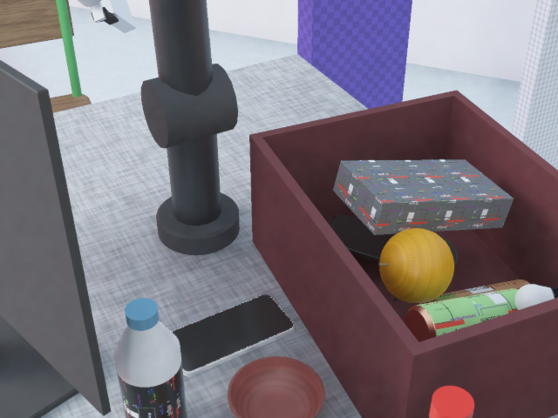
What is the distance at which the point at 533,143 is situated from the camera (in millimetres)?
2570

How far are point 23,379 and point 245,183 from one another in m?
0.456

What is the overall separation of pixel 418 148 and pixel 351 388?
383mm

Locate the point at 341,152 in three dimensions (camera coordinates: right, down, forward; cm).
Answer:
(8.2, -7.4, 104.7)

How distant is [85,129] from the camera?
4.369 feet

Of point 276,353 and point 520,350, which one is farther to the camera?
point 276,353

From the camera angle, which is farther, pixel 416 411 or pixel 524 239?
pixel 524 239

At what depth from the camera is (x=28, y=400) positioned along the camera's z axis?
2.812ft

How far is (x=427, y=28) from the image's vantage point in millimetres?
3466

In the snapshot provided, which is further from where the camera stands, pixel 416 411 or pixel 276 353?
pixel 276 353

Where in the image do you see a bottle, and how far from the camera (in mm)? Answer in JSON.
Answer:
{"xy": [149, 365], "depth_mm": 738}

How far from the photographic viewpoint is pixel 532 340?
29.61 inches

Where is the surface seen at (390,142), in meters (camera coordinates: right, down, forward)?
(0.149, -0.089, 1.070)

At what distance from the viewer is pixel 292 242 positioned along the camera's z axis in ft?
3.050

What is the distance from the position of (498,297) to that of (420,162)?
20.4 cm

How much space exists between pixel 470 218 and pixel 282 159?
0.251 meters

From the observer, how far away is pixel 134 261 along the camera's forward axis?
1057 millimetres

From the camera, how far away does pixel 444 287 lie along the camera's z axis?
836mm
